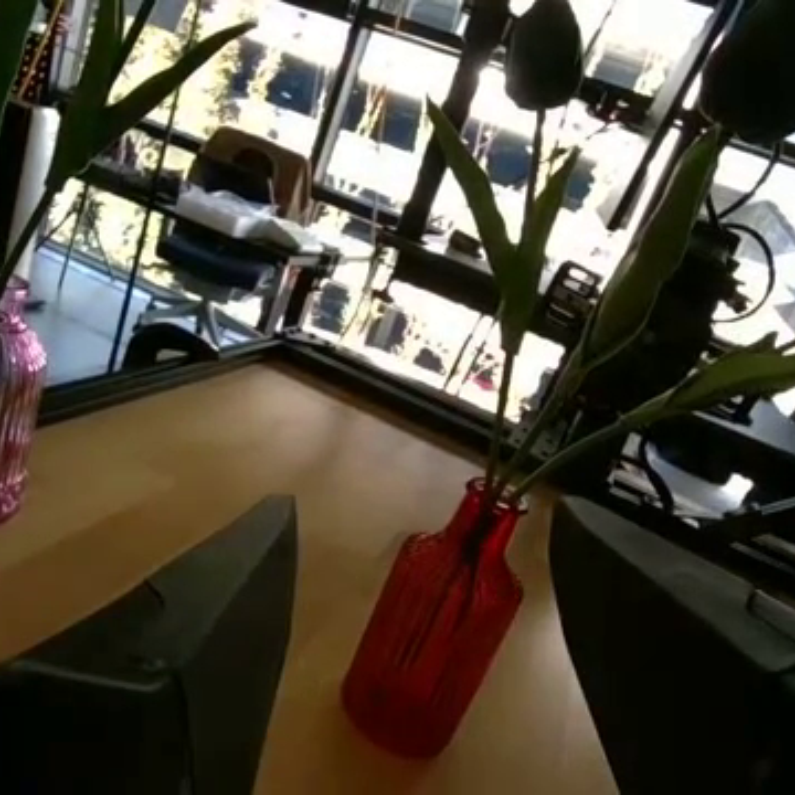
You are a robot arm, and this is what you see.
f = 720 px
Query: If the green leaf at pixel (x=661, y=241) must end up exactly halfway across the photo, which way does it travel, right or left?
Result: left
Query: Does nudging the green leaf on its right side, as the camera sees it, move it farther or closer, relative to the red vase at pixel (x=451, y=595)?
Result: closer
Query: Does a band rising from the image's bottom edge touch the green leaf before it touches the red vase?
Result: no
